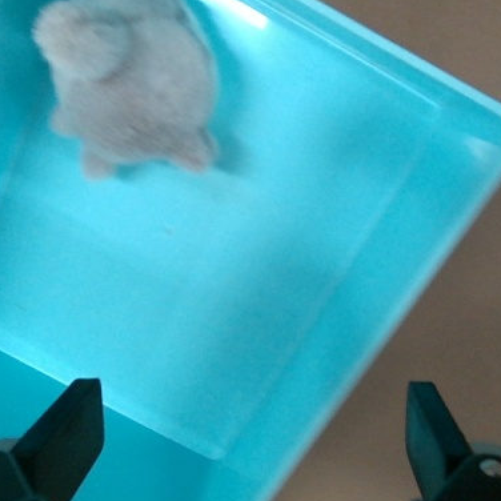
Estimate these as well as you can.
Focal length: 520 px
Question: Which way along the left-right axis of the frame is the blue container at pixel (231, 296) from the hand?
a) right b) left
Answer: b

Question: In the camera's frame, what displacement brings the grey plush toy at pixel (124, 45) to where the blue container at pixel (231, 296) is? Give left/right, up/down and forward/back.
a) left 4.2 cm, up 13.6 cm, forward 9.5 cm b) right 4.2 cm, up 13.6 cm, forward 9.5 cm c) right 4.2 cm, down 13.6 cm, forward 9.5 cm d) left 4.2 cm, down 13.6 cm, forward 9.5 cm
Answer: c

